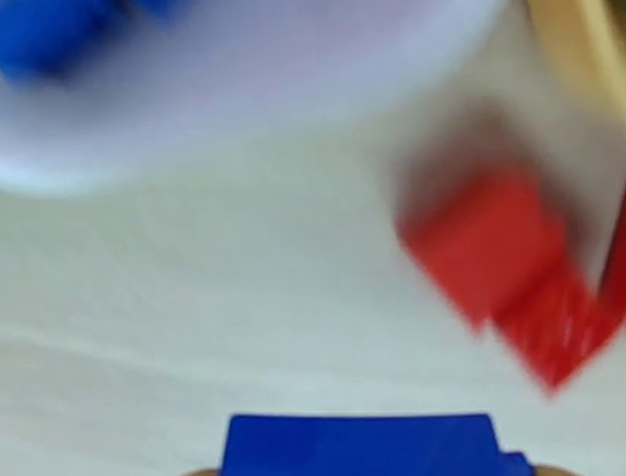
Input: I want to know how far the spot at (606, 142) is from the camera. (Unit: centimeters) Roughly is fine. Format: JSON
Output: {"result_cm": 21}
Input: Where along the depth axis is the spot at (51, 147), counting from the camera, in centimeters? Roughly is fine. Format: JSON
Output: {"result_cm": 14}
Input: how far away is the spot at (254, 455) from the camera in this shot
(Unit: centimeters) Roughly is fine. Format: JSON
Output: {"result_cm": 8}
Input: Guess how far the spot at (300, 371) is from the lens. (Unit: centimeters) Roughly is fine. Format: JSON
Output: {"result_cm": 22}
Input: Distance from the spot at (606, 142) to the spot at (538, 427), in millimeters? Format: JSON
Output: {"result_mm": 113}
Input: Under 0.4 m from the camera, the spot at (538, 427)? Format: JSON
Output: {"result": true}
